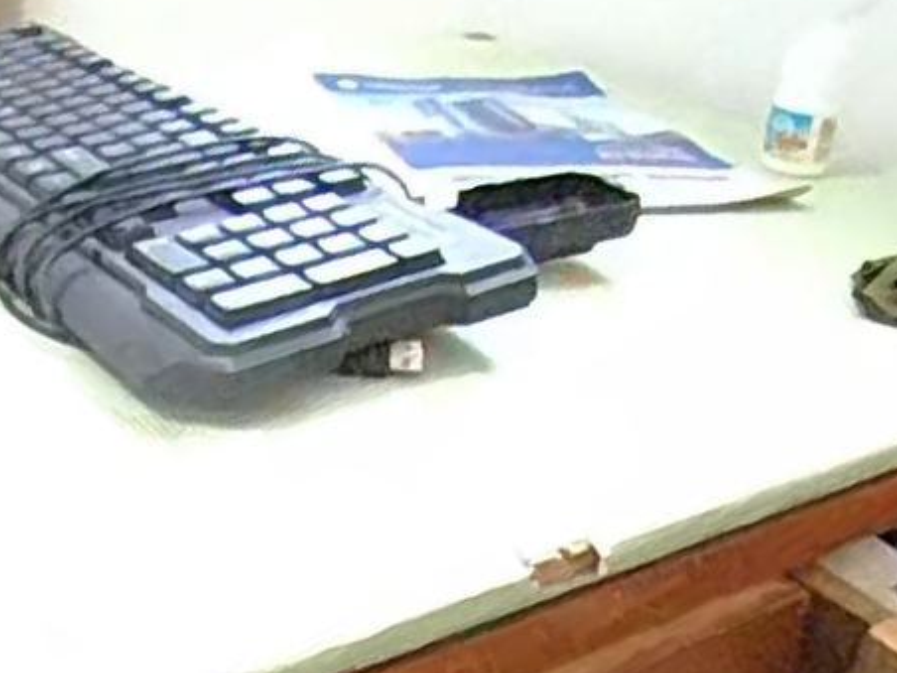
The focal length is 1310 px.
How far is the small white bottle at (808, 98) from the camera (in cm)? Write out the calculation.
Edges: (821, 23), (792, 175)
Actual size ≈ 9.1 cm
Size in the image = √((821 − 792)² + (175 − 23)²) = 155 px
Depth = focal length × actual size ÷ size in the image = 1310 × 9.1 ÷ 155 = 76.9 cm
